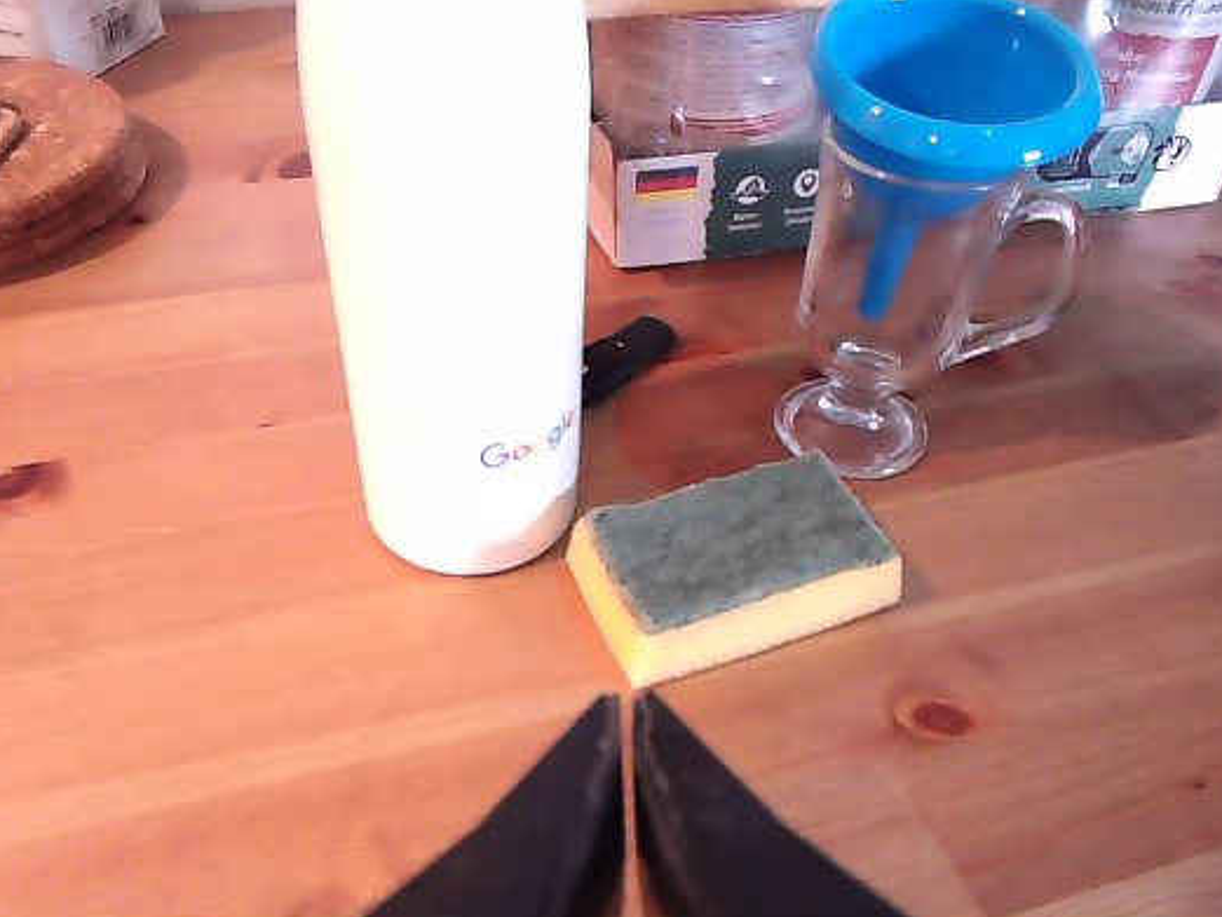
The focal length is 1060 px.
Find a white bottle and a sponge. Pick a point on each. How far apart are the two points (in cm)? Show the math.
White bottle: at (446, 228), depth ≈ 24.7 cm
Sponge: at (735, 564), depth ≈ 29.7 cm
Difference across the image ≈ 11.0 cm
Depth difference = 29.7 - 24.7 = 5.0 cm
Straight-line distance = √(difference across the image² + depth difference²) = √(11.0² + 5.0²) = 12.1 cm
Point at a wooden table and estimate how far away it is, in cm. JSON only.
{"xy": [179, 625], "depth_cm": 31.4}
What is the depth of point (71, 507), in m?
0.349
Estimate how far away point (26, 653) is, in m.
0.307
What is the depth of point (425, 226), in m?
0.247
